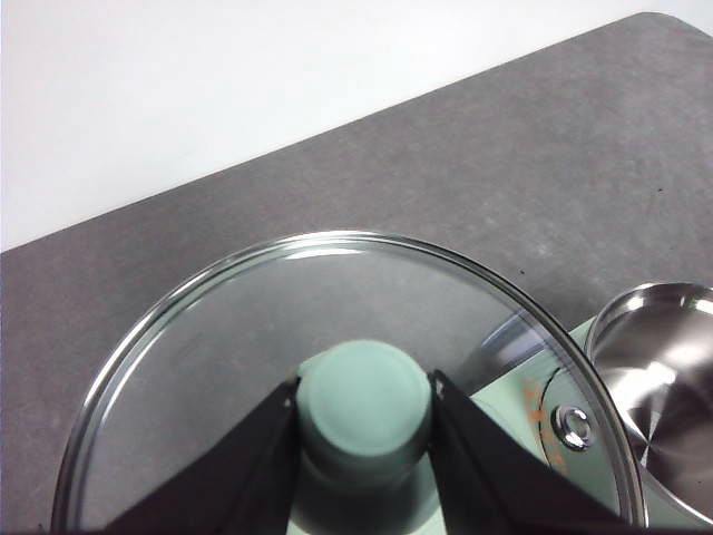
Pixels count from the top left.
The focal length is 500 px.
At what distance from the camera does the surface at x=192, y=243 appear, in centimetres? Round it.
The depth is 52 centimetres.

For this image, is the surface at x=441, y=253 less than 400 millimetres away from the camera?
Yep.

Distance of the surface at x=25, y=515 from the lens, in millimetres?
That's 364 millimetres.

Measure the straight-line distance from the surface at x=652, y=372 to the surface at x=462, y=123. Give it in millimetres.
They're about 398 millimetres apart.

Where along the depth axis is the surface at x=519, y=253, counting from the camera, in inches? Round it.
The camera is 21 inches from the surface at x=519, y=253.

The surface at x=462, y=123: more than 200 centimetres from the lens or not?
Nope.

